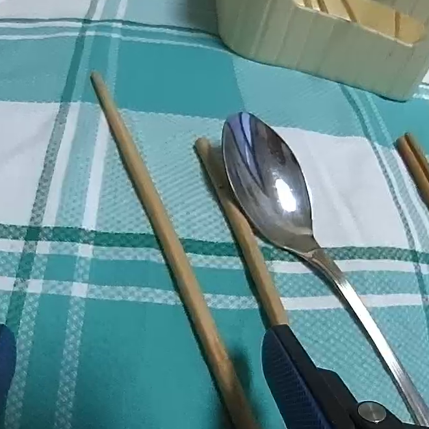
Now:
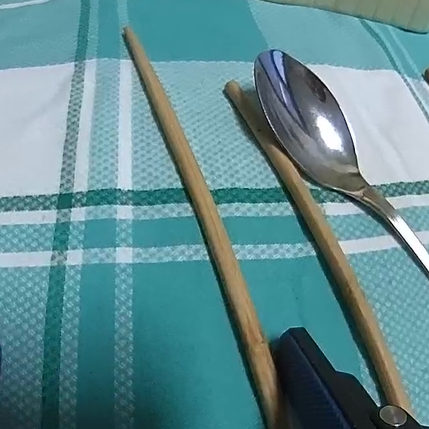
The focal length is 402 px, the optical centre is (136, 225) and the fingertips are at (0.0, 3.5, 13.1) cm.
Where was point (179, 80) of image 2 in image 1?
[153, 131]
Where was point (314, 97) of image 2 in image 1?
[275, 161]
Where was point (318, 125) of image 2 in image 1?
[276, 187]
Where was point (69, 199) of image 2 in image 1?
[37, 233]
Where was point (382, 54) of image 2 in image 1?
[355, 121]
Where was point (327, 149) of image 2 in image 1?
[283, 210]
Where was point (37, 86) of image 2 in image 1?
[22, 122]
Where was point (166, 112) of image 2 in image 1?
[134, 161]
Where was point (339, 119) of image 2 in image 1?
[299, 182]
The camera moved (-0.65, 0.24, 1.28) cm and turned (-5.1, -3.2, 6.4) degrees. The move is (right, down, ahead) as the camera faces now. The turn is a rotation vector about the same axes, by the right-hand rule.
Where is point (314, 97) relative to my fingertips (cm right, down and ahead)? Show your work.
Match in image 1: (275, 161)
Lens distortion: too large to triangulate
Estimated depth ≈ 13.8 cm
Right of the camera ≈ 6.9 cm
Down from the camera ≈ -4.9 cm
Offset = (right, down, depth) − fingertips = (6.9, -4.9, 13.8) − (0.0, 3.5, 13.1) = (6.9, -8.4, 0.7) cm
Between the fingers? no
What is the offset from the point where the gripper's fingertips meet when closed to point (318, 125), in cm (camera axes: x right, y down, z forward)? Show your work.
Match in image 1: (276, 187)
Lens distortion: too large to triangulate
Estimated depth ≈ 13.6 cm
Right of the camera ≈ 6.8 cm
Down from the camera ≈ -3.7 cm
Offset = (right, down, depth) − fingertips = (6.8, -3.7, 13.6) − (0.0, 3.5, 13.1) = (6.8, -7.2, 0.5) cm
Between the fingers? no
